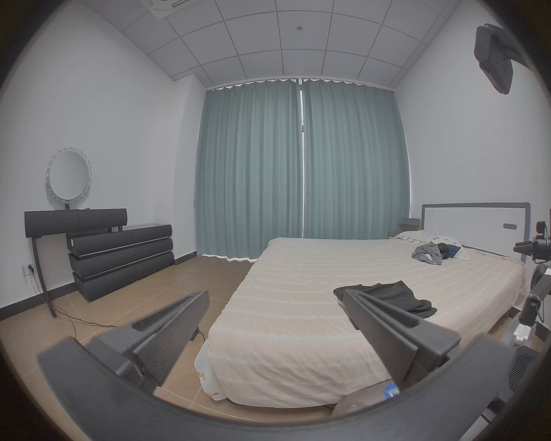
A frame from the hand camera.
Query: Can you tell how far the point at (192, 241) is from the camera?
[1] 4.98 metres
[2] 2.16 metres
[3] 3.28 metres
Result: 2
Query: does the point at (366, 216) exceed 4 metres in distance from the camera
[1] No
[2] Yes
Result: 1
Query: What's the distance to the point at (340, 108) from the camera position?
[1] 3.89 metres
[2] 1.78 metres
[3] 0.81 metres
[4] 0.37 metres
Result: 2
Query: Using depth, how far is the point at (170, 112) from the point at (340, 108)?
[1] 4.98 metres
[2] 2.60 metres
Result: 2
Query: Can you measure the point at (186, 269) to the point at (335, 91)?
[1] 3.36 metres
[2] 5.09 metres
[3] 2.21 metres
[4] 1.46 metres
Result: 1
